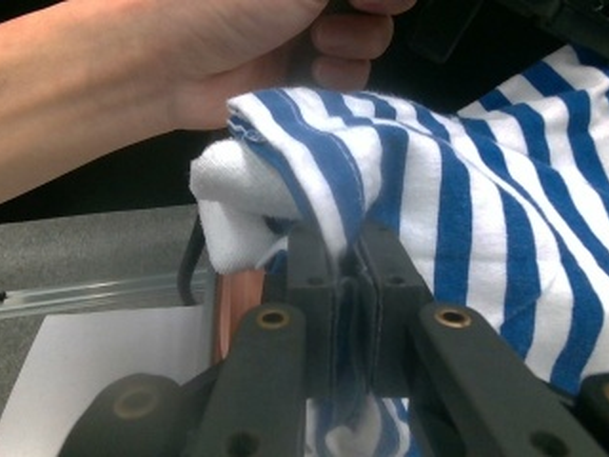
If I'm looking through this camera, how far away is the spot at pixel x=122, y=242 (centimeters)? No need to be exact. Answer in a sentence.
The distance from the camera to the spot at pixel x=122, y=242 is 133 centimeters.

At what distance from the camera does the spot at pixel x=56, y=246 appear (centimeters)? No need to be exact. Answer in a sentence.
The range from the camera to the spot at pixel x=56, y=246 is 131 centimeters.

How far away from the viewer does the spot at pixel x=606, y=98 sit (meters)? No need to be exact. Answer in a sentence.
Relative to the camera, the spot at pixel x=606, y=98 sits at a depth of 0.16 meters.

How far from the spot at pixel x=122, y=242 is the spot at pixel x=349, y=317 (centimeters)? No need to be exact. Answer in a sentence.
A straight line from the spot at pixel x=349, y=317 to the spot at pixel x=122, y=242 would be 138 centimeters long.

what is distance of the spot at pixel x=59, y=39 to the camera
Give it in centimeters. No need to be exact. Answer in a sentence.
The z-distance from the camera to the spot at pixel x=59, y=39 is 16 centimeters.

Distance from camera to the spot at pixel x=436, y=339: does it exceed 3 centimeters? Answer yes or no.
Yes

